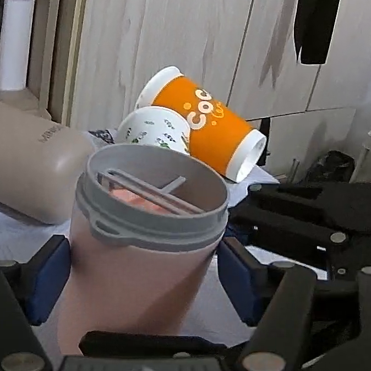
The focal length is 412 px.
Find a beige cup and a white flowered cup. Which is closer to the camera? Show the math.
Beige cup: at (13, 162), depth: about 29.0 cm
White flowered cup: at (157, 131), depth: about 37.8 cm
Depths: 29.0 < 37.8
Closer: beige cup
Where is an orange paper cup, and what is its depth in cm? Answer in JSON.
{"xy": [207, 129], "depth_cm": 42.8}
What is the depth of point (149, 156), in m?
0.173
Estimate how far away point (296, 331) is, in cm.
6.6
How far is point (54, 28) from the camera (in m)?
0.702
